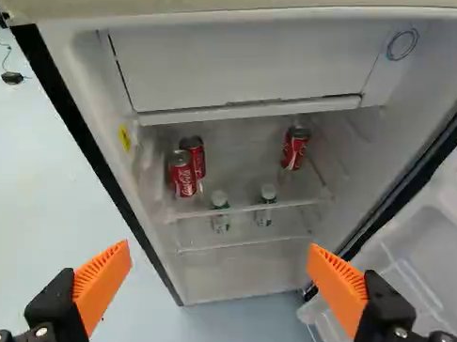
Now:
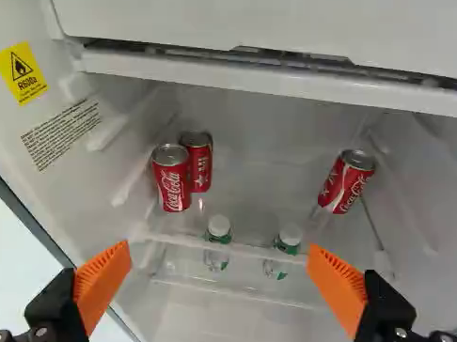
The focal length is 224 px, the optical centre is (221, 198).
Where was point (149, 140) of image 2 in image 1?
[160, 150]
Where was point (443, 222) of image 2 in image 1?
[349, 160]
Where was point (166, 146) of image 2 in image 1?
[176, 152]
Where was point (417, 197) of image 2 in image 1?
[336, 148]
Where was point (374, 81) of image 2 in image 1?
[292, 102]
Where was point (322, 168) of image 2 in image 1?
[277, 141]
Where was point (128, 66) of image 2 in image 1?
[167, 118]
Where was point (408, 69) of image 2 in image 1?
[305, 96]
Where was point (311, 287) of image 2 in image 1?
[289, 224]
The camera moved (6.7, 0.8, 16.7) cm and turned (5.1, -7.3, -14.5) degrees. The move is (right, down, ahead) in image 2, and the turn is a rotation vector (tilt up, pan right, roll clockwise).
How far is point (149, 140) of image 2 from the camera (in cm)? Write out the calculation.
Same point in image 1: (160, 150)
Lens distortion: small
Without the rotation = (160, 150) rotated by (-5.1, 7.3, 14.5) degrees = (201, 162)
Shift in x = 201 − 149 = 52 px
Pixels from centre = 201 − 221 = -20 px
Depth = (focal length × move right − pixels from centre × move ahead) / shift = (224 × 6.7 − (-20) × 16.7) / 52 = (1500.8 − (-334)) / 52 = 1834.8 / 52 = 35.3 cm
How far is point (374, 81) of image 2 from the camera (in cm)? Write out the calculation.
Same point in image 1: (292, 102)
Lens distortion: small
Without the rotation = (292, 102) rotated by (-5.1, 7.3, 14.5) degrees = (342, 145)
Shift in y = 145 − 81 = 64 px
Pixels from centre = 145 − 198 = -53 px
Depth = (focal length × move down − pixels from centre × move ahead) / shift = (224 × 0.8 − (-53) × 16.7) / 64 = (179.2 − (-885.1)) / 64 = 1064.3 / 64 = 16.6 cm
